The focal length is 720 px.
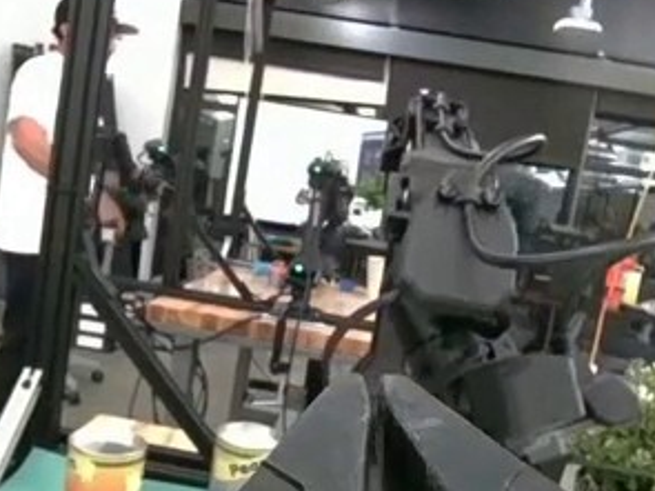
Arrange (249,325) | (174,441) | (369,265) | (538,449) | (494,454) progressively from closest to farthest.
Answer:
(494,454)
(538,449)
(174,441)
(249,325)
(369,265)

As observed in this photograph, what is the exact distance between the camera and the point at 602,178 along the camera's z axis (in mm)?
4417

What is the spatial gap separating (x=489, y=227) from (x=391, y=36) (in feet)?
13.660

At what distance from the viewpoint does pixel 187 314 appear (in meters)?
1.834

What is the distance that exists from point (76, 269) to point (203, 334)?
1062 millimetres

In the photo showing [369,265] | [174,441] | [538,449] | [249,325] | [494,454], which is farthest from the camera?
[369,265]

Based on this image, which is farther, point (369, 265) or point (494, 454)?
point (369, 265)

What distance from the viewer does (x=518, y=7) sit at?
14.144 feet

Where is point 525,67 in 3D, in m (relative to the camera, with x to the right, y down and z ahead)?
(1.154, -1.034, 4.335)

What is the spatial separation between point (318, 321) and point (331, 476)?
1.760 meters

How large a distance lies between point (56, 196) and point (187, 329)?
1116mm

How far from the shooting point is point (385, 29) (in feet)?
14.294

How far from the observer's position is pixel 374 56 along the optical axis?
4386 mm

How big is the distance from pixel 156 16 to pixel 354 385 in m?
4.167

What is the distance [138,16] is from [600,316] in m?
2.919

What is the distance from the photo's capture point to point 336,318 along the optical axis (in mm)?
1855

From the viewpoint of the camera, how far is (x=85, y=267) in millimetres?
763

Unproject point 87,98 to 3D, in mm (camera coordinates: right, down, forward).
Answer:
(-241, -146, 736)

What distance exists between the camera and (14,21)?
4.065 meters

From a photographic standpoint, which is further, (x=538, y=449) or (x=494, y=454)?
(x=538, y=449)

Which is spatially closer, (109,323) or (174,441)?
(109,323)

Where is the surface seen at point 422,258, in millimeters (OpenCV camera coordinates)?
(49, 7, 374)

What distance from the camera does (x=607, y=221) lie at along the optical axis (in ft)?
14.574
